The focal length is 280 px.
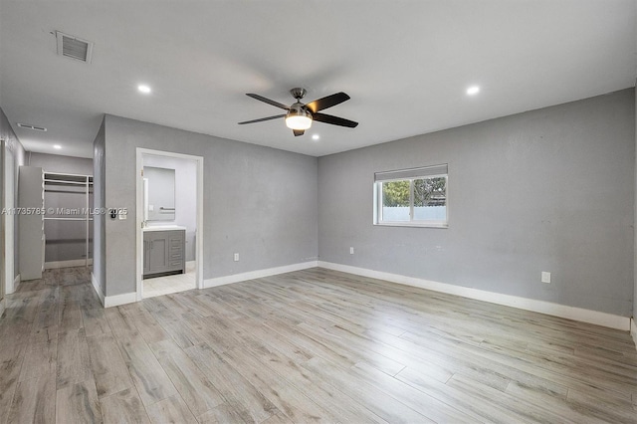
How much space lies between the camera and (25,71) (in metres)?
2.44

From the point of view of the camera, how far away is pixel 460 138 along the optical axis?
4.04 metres

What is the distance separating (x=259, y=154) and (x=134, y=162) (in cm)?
202

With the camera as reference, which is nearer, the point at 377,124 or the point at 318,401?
the point at 318,401

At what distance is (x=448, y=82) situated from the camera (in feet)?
8.79

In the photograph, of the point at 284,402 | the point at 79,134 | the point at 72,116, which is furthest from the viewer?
the point at 79,134

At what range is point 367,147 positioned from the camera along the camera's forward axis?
527 centimetres

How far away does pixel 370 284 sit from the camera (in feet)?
15.4

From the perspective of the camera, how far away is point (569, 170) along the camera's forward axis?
3182 mm

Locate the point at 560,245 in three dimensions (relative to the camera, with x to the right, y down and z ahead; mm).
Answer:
(2833, 390, 3223)

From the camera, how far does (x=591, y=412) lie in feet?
5.55

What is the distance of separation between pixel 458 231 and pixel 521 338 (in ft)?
5.56

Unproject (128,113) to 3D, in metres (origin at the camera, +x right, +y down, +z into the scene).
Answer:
(-2.44, -1.26, 3.55)

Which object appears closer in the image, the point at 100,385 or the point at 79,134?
the point at 100,385

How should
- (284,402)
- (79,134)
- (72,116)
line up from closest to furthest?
1. (284,402)
2. (72,116)
3. (79,134)

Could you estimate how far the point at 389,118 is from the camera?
147 inches

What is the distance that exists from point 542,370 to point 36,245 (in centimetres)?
730

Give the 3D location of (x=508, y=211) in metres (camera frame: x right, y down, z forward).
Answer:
(2.48, -0.01, 3.61)

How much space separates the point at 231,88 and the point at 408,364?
3.02m

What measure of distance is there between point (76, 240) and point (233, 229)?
14.0 feet

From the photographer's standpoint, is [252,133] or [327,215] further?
[327,215]

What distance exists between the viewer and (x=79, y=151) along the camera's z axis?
5746 millimetres

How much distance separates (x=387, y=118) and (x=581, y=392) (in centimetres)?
321
